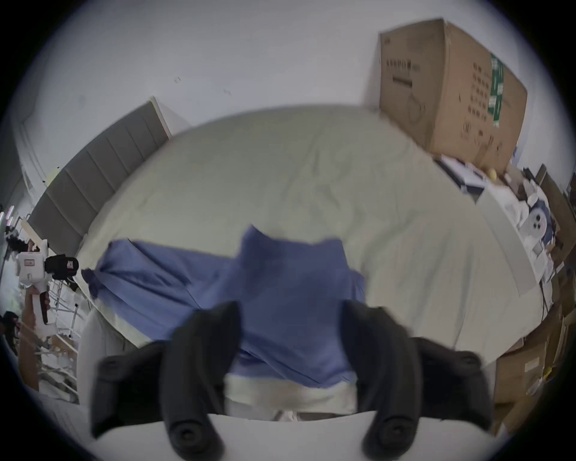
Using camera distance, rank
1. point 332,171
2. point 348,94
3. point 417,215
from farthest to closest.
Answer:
point 348,94 → point 332,171 → point 417,215

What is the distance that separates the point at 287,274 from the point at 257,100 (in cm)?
107.5

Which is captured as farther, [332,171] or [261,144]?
[261,144]

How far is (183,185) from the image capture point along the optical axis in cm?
45.5

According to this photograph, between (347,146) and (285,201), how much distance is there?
300mm

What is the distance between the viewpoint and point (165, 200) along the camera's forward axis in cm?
42.7

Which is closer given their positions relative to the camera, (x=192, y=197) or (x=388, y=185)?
(x=388, y=185)

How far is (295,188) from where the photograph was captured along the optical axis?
0.36 metres

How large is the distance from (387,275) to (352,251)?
0.07 m

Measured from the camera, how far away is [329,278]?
0.22 metres

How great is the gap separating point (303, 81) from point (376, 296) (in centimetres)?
108.6

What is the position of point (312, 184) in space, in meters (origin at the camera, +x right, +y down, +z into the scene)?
(0.055, -0.102, 0.365)

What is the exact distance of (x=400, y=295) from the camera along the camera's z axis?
0.660 feet

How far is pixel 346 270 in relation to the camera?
0.754 feet

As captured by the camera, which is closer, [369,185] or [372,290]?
[372,290]

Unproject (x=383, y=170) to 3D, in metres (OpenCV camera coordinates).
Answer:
(0.245, -0.154, 0.378)

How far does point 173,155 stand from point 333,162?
782 mm

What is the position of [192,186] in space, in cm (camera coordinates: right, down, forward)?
(-27.7, -12.8, 43.8)

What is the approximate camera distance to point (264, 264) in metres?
0.25

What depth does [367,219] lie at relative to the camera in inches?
11.43

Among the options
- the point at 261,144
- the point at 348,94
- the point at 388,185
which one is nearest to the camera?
the point at 388,185

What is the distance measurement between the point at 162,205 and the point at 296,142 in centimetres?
46.5

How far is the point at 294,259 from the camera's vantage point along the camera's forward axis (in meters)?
0.25
